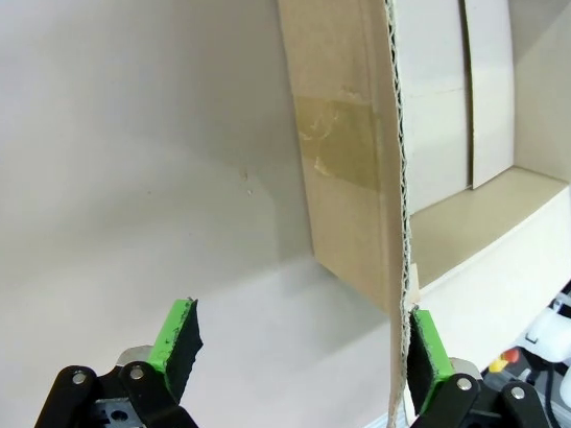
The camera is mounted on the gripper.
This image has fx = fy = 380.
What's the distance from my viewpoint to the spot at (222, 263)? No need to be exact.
Approximately 30 centimetres.
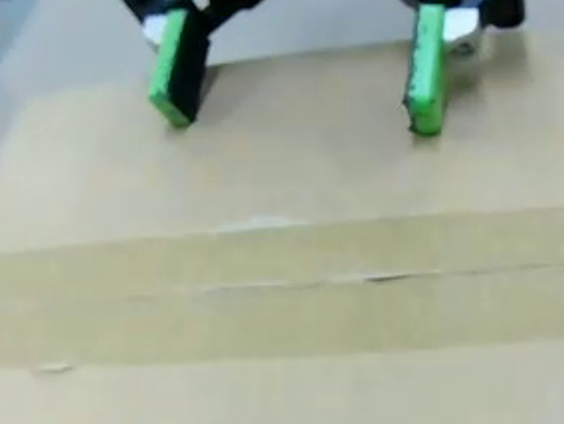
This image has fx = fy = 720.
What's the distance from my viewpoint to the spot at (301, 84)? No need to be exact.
Approximately 27 centimetres.
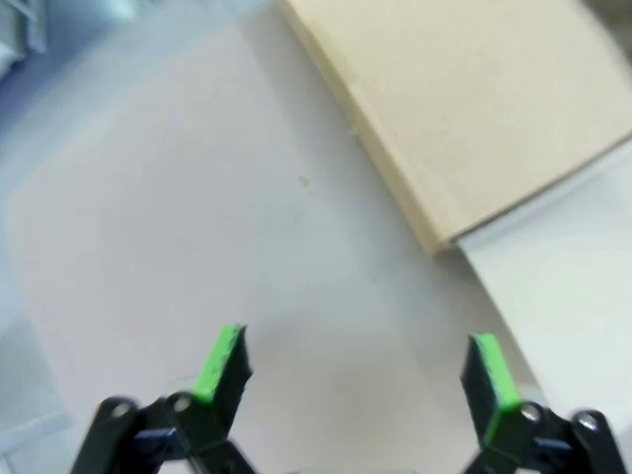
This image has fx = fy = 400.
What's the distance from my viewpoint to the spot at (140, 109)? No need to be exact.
Approximately 34 centimetres.
